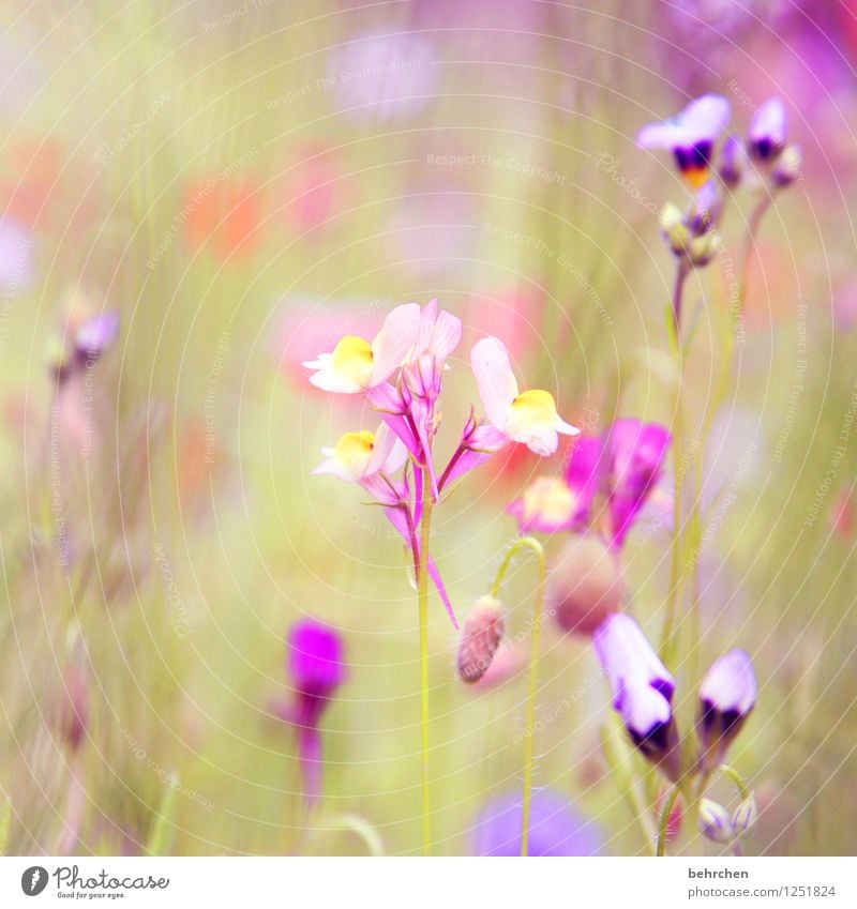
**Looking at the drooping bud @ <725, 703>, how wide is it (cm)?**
0.7 cm

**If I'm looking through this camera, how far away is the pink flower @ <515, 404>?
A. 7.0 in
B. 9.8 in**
A

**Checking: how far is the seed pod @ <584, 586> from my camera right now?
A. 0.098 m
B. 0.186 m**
B

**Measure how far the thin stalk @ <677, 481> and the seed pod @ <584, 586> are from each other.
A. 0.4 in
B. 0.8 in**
B

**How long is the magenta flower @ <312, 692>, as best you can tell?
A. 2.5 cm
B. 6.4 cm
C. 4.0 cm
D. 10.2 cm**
A

